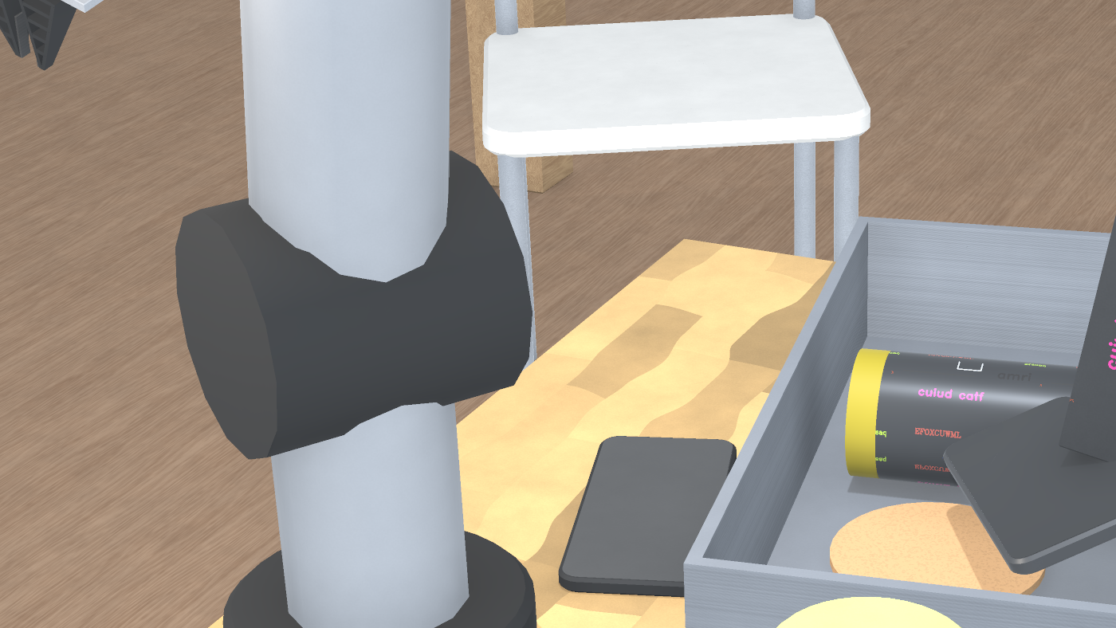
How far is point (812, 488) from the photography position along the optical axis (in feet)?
3.673

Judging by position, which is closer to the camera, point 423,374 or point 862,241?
point 423,374

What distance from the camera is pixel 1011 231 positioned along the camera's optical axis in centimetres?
123.2

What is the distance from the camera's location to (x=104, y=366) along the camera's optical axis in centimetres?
305.0

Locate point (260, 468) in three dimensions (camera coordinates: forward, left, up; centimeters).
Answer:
(275.0, 37.0, -19.2)

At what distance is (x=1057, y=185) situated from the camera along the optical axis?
3512 mm

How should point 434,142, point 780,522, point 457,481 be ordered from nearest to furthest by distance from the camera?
1. point 434,142
2. point 457,481
3. point 780,522

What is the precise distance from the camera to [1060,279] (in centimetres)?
123.4

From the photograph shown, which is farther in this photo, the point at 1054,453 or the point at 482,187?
the point at 1054,453

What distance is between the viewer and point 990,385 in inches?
42.46

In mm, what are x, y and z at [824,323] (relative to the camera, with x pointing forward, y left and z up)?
(1148, -139, -5)

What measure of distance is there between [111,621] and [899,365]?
1523 mm

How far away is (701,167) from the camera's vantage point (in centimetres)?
366.4

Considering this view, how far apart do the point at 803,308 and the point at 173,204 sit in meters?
2.427

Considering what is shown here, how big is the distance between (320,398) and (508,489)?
28.1 cm

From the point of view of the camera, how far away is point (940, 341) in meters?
1.271

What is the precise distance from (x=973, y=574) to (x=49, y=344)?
7.520ft
